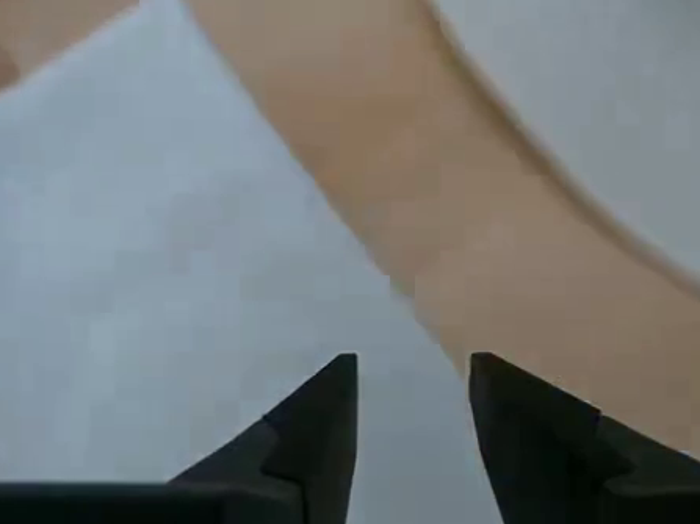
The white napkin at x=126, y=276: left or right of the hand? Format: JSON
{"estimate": "left"}
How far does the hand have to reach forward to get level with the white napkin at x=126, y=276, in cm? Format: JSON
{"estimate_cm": 4.5}
